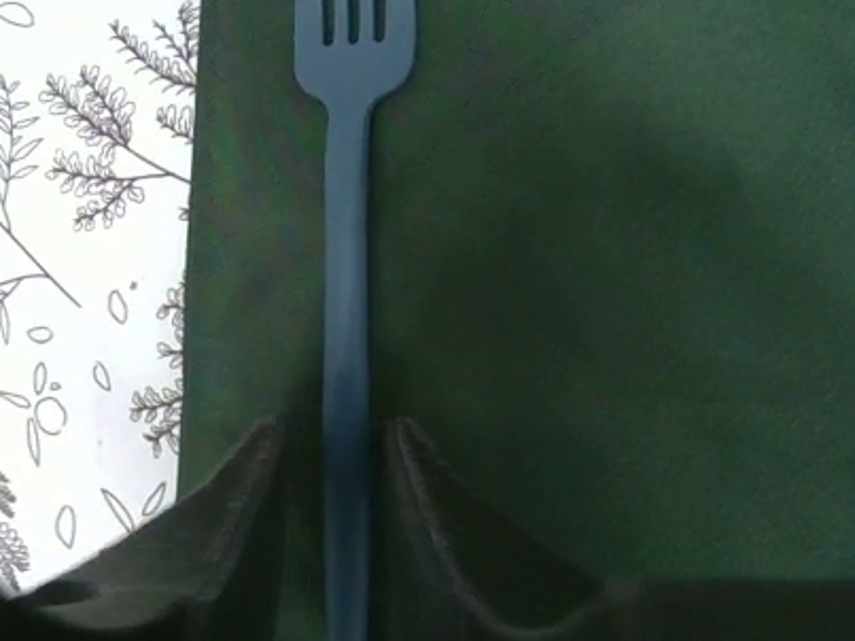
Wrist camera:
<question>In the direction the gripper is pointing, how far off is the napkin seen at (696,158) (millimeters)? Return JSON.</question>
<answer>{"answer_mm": 28}</answer>
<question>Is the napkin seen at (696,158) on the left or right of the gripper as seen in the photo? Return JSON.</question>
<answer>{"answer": "right"}</answer>
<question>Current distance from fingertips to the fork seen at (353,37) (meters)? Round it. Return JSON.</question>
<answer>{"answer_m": 0.07}</answer>
